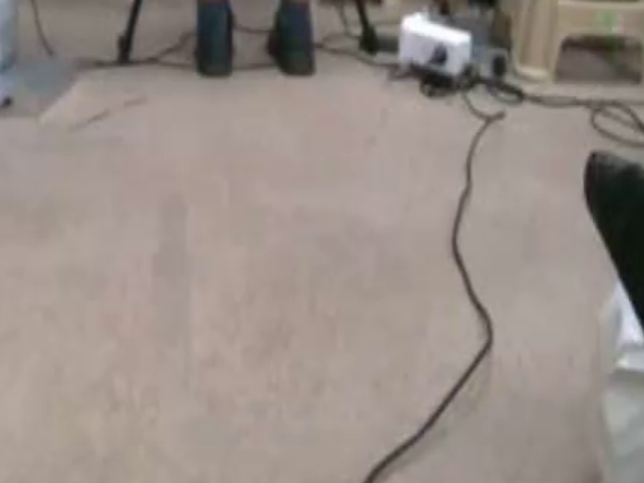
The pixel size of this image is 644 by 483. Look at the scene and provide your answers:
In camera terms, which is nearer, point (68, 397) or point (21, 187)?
point (68, 397)

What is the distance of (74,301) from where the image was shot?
0.991 meters

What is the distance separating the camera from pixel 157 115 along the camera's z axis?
1.526 metres

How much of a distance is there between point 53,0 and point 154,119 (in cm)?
95.8

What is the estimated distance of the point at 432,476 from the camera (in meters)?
0.813

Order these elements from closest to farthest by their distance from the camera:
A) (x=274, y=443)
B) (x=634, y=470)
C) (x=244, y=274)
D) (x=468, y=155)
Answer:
(x=634, y=470)
(x=274, y=443)
(x=244, y=274)
(x=468, y=155)

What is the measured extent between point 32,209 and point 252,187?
381 mm

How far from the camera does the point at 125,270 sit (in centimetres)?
106.3

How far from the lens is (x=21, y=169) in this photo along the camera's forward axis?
4.243ft

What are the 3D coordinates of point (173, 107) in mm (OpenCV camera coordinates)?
(-324, -219, 1562)

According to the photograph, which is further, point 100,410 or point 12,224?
point 12,224

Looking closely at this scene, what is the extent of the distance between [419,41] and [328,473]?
111.0cm

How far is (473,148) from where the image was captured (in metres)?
1.487

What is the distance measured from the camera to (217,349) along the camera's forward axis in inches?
37.00

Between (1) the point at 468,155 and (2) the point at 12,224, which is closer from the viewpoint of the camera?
(2) the point at 12,224

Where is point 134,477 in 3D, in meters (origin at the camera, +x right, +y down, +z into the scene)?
(-0.198, 0.186, 0.763)

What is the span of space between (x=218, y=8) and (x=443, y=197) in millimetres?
709

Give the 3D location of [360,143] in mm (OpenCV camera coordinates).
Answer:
(70, -147, 1475)

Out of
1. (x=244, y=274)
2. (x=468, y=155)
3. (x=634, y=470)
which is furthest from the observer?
(x=468, y=155)

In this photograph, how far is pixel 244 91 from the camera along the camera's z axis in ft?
5.470

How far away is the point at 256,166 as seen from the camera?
4.456 feet

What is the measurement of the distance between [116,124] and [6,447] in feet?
2.574

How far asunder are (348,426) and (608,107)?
108.4 centimetres
